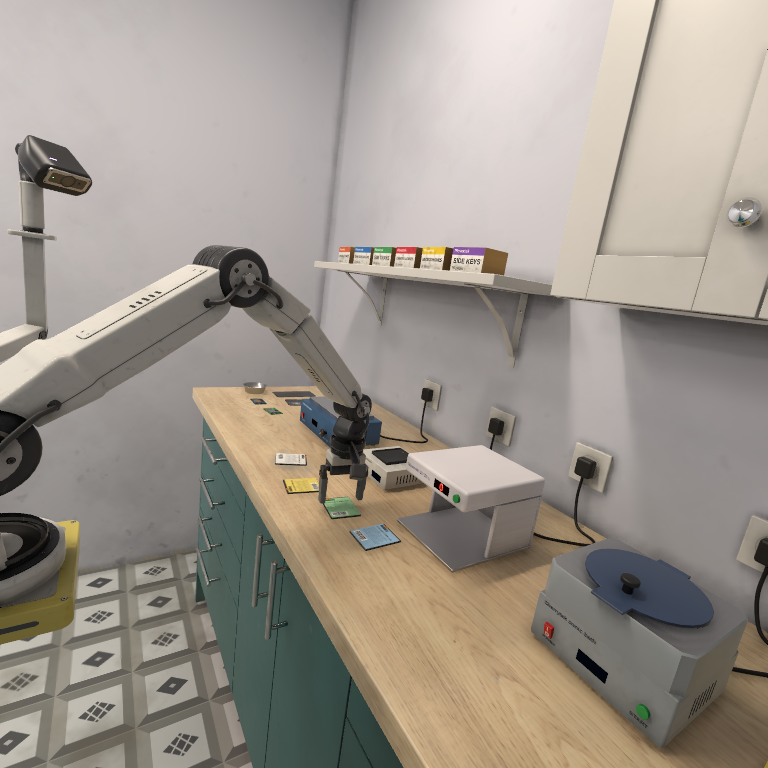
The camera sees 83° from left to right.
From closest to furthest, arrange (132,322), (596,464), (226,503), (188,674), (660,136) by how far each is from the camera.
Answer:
(132,322) → (660,136) → (596,464) → (226,503) → (188,674)

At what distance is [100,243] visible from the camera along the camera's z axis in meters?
1.58

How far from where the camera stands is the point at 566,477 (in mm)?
987

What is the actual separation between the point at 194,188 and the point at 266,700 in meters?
1.71

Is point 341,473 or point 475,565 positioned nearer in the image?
point 475,565

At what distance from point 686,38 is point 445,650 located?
34.81 inches

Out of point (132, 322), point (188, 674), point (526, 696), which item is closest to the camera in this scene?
point (132, 322)

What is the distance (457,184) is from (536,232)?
1.179 ft

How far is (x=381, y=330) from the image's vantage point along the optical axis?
1.65 meters

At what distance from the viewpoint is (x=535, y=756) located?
0.45 metres

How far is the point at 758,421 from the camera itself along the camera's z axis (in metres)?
0.69

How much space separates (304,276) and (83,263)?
85.0 centimetres

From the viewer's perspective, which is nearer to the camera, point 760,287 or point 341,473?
point 760,287

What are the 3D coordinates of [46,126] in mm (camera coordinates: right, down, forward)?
(-1113, -849, 1425)

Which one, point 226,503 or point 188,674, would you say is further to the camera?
point 188,674

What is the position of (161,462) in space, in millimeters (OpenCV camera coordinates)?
(-976, 344, 1894)

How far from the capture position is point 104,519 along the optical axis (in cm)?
183.2

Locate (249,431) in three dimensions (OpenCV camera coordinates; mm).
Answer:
(-379, 134, 1217)

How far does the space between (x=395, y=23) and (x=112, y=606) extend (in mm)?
2438

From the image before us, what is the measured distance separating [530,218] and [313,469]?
2.662ft

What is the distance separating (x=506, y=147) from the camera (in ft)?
3.70

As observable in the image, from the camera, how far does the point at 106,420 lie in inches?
68.49

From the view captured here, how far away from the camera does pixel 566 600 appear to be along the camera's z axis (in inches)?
22.15
